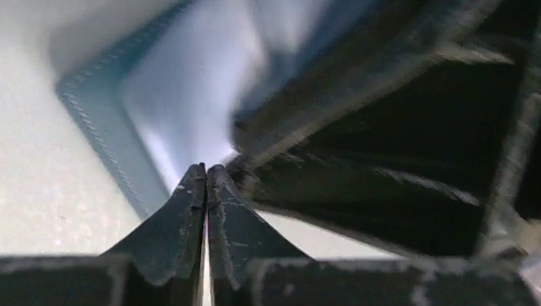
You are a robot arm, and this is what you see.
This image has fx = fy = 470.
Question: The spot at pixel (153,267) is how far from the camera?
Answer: Somewhere near 7.3 centimetres.

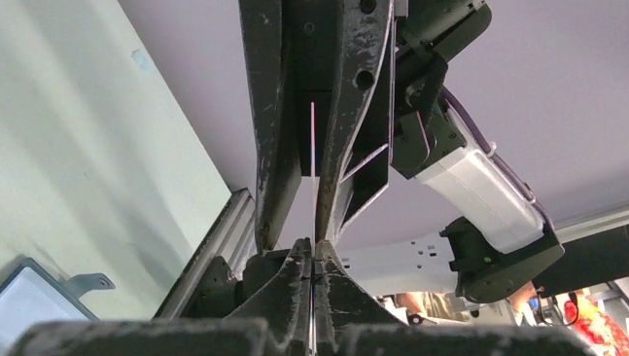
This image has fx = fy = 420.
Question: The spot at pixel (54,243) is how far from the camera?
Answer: Somewhere near 40.0 centimetres.

